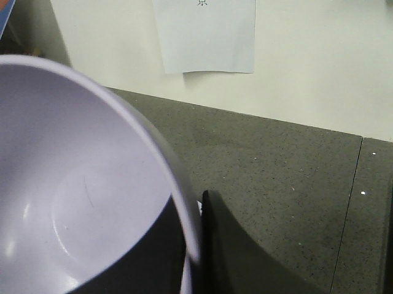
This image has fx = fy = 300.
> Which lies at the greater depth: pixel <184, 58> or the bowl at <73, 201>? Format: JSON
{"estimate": "pixel <184, 58>"}
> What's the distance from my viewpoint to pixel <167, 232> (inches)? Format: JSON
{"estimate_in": 3.3}
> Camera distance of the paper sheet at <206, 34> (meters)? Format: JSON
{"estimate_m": 0.641}
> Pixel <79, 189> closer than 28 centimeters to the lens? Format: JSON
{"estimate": true}
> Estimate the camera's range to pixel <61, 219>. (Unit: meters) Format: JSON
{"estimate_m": 0.155}
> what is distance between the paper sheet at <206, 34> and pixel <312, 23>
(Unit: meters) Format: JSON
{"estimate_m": 0.210}
